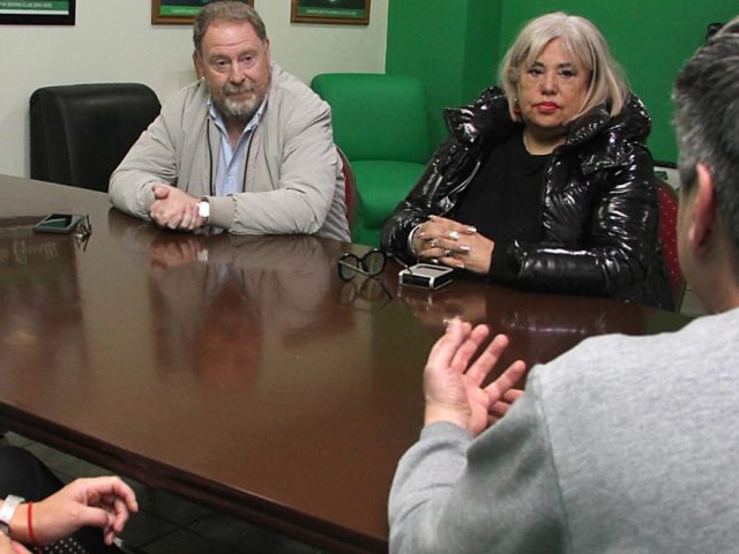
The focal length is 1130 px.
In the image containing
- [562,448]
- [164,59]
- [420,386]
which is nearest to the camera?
[562,448]

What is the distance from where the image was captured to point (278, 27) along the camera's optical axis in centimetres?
550

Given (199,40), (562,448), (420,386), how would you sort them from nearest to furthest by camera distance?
(562,448)
(420,386)
(199,40)

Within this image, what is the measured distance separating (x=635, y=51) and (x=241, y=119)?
10.4ft

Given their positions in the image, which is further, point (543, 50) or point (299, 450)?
point (543, 50)

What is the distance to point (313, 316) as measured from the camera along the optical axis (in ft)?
6.57

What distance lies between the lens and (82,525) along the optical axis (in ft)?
5.05

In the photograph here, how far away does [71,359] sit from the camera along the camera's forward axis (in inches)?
68.1

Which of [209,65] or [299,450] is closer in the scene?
[299,450]

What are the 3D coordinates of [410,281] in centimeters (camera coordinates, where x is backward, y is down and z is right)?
(-224, 1, 8)

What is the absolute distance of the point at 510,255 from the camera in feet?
7.35

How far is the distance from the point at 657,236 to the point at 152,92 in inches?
111

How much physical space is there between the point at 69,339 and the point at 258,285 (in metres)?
0.48

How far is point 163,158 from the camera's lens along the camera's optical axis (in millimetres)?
3098

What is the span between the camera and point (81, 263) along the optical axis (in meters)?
2.34

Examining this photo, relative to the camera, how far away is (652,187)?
8.30 feet

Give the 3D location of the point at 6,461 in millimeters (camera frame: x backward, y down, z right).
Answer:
(-1773, 294, -579)

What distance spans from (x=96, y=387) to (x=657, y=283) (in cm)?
141

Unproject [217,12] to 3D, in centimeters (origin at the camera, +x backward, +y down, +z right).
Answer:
(-300, -71, -41)

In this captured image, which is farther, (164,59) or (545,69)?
(164,59)

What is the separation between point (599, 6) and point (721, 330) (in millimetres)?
5084

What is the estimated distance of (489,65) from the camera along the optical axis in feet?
20.0

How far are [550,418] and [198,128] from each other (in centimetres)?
233
